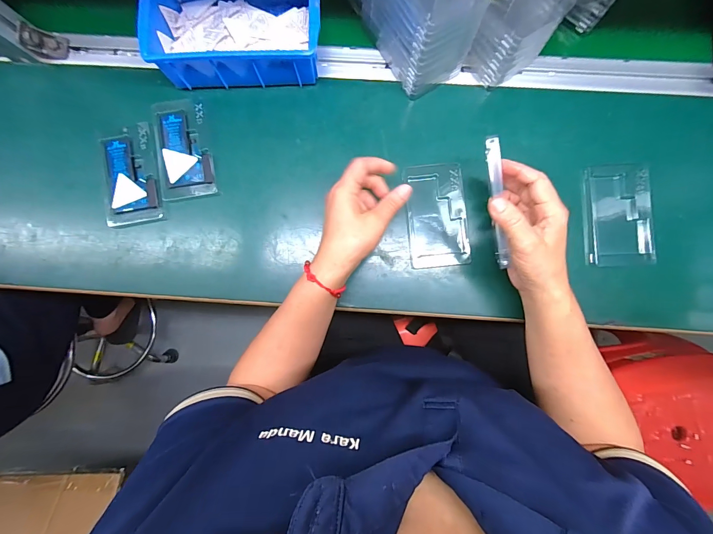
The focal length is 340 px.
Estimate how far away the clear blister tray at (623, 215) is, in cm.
42.4
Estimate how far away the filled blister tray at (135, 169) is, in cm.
43.4
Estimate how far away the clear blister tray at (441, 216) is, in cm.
42.5
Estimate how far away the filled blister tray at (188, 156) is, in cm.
43.1
